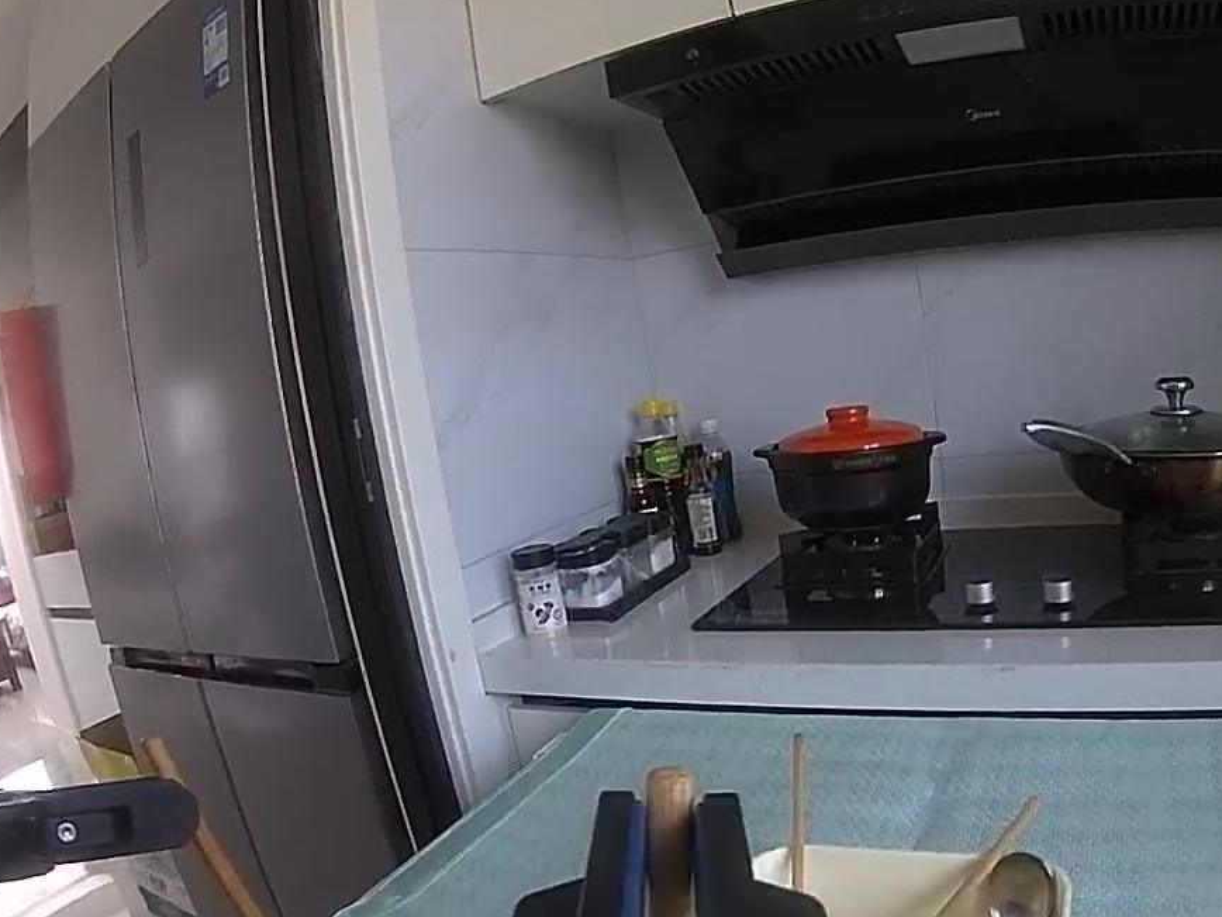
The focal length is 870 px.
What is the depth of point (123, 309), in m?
1.158
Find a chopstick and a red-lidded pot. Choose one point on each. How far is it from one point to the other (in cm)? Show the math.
Chopstick: pixel (1010, 834), depth ≈ 38.2 cm
Red-lidded pot: pixel (845, 472), depth ≈ 102.3 cm
Gap in the image plane ≈ 26.1 cm
Depth gap = 102.3 - 38.2 = 64.1 cm
Distance = √(gap in the image plane² + depth gap²) = √(26.1² + 64.1²) = 69.2 cm
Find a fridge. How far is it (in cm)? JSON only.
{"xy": [196, 497], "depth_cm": 116.2}
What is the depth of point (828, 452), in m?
1.017
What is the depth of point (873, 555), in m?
1.056
